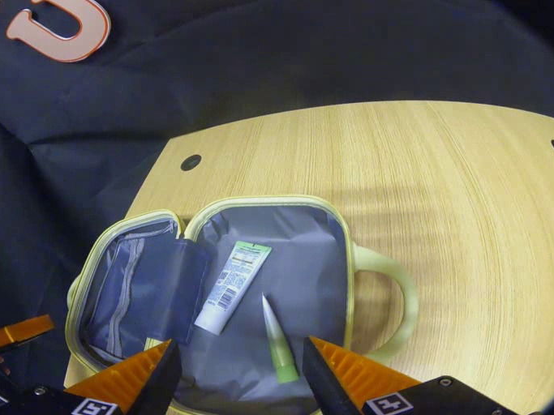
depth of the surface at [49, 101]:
44.1 cm
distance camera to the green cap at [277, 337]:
27.6 cm
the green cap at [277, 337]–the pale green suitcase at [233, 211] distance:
20.3 cm
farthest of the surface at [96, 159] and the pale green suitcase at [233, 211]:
The surface at [96, 159]
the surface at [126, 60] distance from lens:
39.5 cm
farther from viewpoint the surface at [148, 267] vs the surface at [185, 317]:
The surface at [148, 267]
